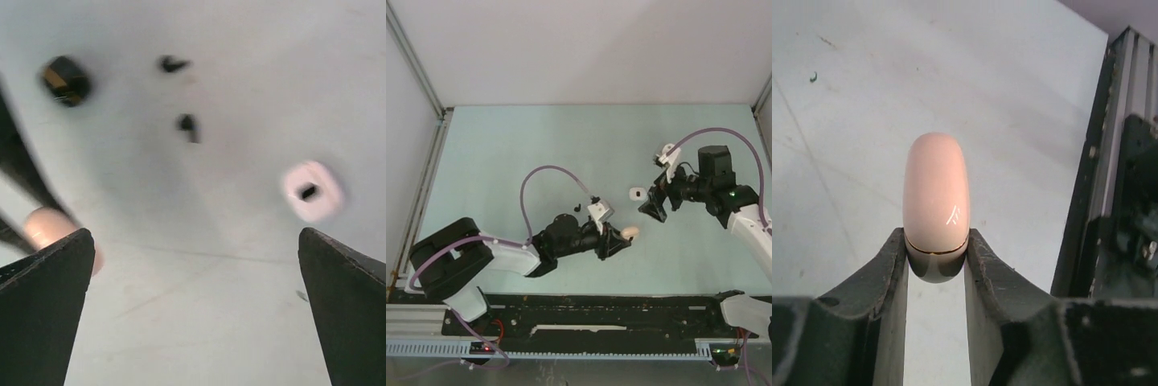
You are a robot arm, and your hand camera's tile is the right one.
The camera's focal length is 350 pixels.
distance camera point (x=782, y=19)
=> approximately 29.3 centimetres
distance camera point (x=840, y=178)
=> approximately 24.8 centimetres
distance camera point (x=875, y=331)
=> approximately 6.2 centimetres
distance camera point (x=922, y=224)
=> approximately 10.9 centimetres
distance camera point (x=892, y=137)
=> approximately 28.3 centimetres
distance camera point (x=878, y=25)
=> approximately 33.8 centimetres
